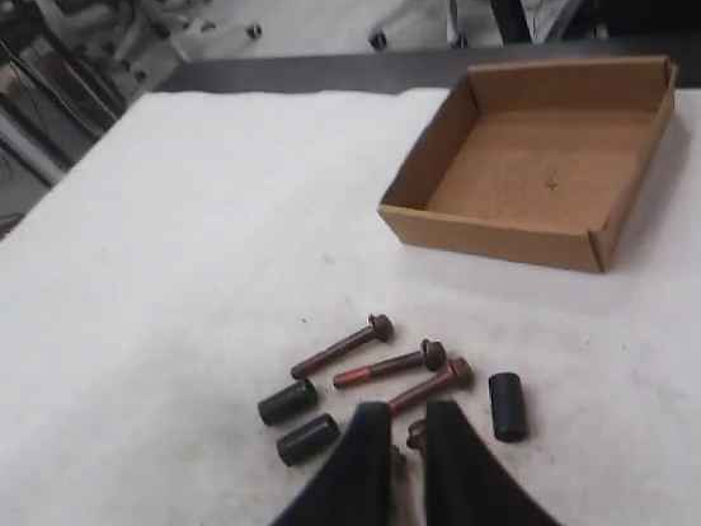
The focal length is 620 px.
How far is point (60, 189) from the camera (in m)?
0.741
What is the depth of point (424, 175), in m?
0.468
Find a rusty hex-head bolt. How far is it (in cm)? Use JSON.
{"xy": [455, 375], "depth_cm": 35.3}
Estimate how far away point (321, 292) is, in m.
0.456
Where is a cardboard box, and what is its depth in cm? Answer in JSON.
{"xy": [526, 168], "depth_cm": 45.4}
